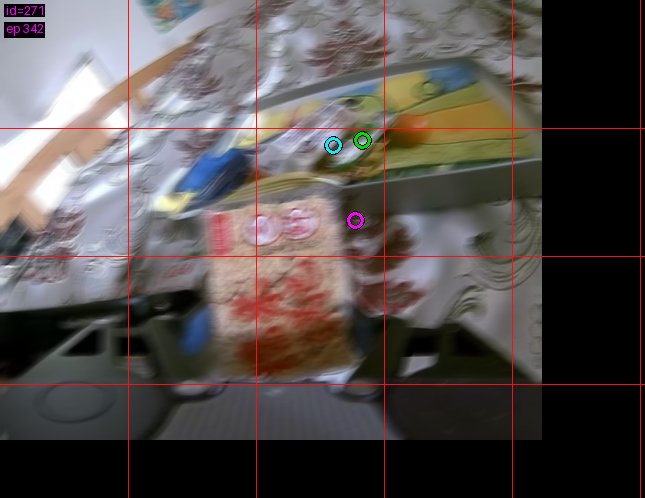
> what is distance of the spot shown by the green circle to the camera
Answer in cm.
Around 22.4 centimeters.
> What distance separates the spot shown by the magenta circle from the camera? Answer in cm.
Roughly 21.4 centimeters.
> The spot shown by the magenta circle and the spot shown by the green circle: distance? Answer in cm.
I get 6.9 centimeters.
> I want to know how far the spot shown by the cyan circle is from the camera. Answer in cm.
The camera is 24.1 centimeters from the spot shown by the cyan circle.
